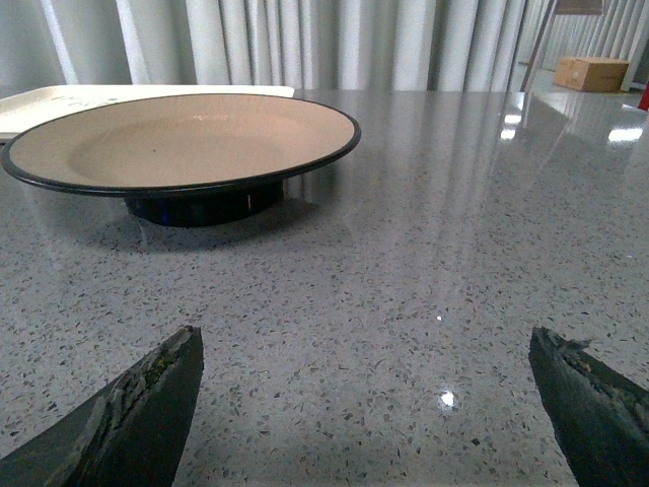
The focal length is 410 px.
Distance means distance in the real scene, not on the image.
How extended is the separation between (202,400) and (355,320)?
0.072m

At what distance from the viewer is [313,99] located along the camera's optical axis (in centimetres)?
62.3

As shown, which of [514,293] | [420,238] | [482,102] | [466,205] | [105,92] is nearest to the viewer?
[514,293]

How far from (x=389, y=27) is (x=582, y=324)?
636mm

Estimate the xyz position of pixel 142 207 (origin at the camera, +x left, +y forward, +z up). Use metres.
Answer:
(0.119, 0.263, 0.027)

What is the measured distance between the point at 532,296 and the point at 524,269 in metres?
0.026

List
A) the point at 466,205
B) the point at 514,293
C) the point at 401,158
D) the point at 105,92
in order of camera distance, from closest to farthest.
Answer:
the point at 514,293 < the point at 466,205 < the point at 401,158 < the point at 105,92

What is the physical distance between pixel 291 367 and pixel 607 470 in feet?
0.341

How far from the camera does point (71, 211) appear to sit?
0.273 m

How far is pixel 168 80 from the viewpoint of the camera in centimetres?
69.4

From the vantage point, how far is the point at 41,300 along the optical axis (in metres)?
0.189

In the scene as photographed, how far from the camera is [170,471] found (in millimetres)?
86

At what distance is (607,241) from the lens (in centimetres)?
24.6

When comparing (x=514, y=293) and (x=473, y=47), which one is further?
(x=473, y=47)

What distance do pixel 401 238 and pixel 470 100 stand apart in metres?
0.497

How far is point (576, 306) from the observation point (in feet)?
0.626

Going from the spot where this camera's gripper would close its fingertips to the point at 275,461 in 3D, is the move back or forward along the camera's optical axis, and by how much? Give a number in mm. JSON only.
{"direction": "forward", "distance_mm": 23}

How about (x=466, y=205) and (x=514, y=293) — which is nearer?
(x=514, y=293)

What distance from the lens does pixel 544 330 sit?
97 mm

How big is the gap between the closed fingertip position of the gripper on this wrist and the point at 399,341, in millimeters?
74

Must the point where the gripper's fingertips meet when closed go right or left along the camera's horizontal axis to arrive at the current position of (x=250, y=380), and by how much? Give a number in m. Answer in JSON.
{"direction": "left", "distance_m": 0.035}

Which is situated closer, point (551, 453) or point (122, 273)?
point (551, 453)

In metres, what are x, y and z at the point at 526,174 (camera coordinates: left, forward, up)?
(-0.177, 0.351, 0.065)

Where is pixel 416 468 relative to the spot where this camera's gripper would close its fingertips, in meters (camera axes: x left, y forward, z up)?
(-0.020, 0.022, -0.045)

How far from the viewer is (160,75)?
68.2 cm

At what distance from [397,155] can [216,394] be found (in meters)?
0.304

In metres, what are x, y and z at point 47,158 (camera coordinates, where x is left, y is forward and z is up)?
(0.175, 0.252, 0.057)
